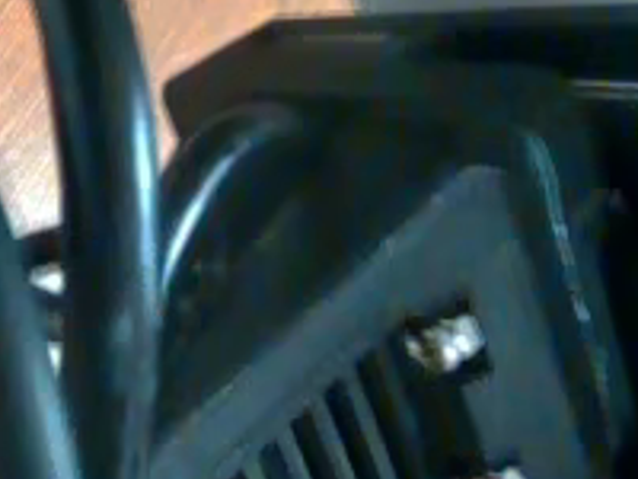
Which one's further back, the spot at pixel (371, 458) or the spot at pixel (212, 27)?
The spot at pixel (212, 27).

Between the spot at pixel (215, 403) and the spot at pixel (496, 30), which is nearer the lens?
The spot at pixel (215, 403).

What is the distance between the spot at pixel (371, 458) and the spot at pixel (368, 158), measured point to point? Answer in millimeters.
34 millimeters.

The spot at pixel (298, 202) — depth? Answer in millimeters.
121 millimeters.

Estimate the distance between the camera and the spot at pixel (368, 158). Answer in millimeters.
120 millimeters.

